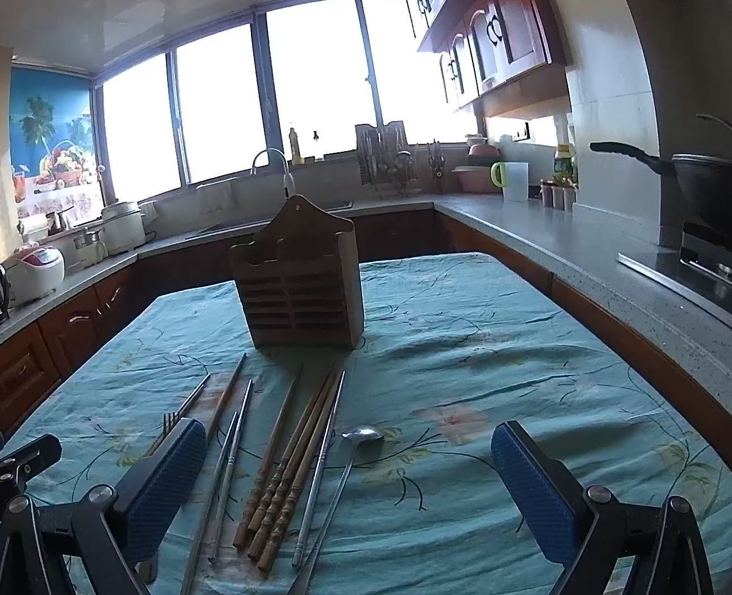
The wooden holder located at (300, 286) lies at roughly 15 inches from the camera.
Measured in 3D, the distance from the spoon located at (334, 503) to the wooden holder located at (300, 286) is 10 inches.
The 3D distance between the point at (118, 291) and the point at (465, 264) comes to 56 inches.
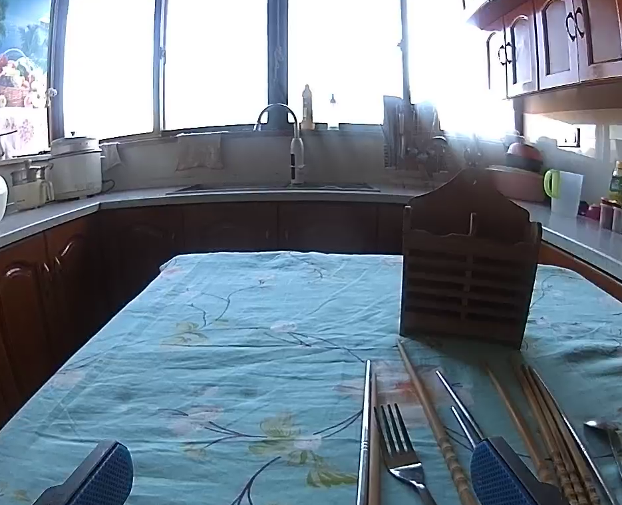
The metal fork located at (419, 486) lies at roughly 8 inches from the camera.
Measured in 3D, the distance from the point at (37, 485) to the sink faucet located at (297, 152) is 67 inches.
The 3D distance between the dark wooden utensil holder located at (469, 273) and the metal spoon located at (617, 448) comes to 9 inches.
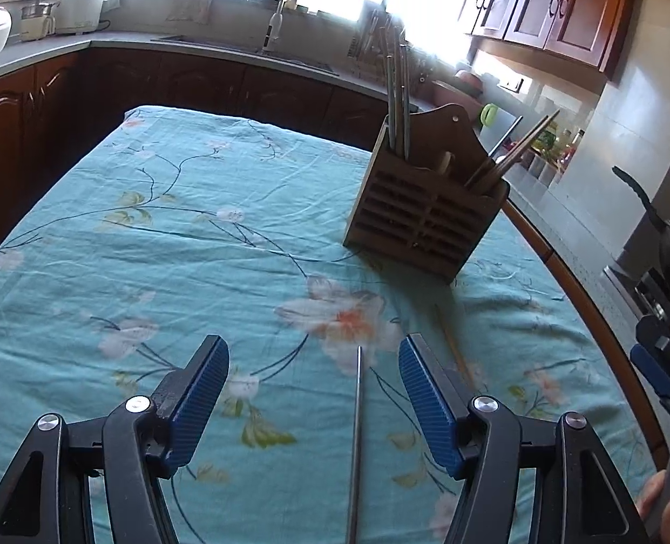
The thin metal chopstick located at (355, 461) lies at roughly 7 inches from the camera.
Measured in 3D, the distance from the thin metal chopstick located at (355, 461) to the teal floral tablecloth located at (122, 246) is 10 inches.
The 3D distance between the wooden utensil holder located at (421, 219) and the point at (204, 209) comes to 9 inches.
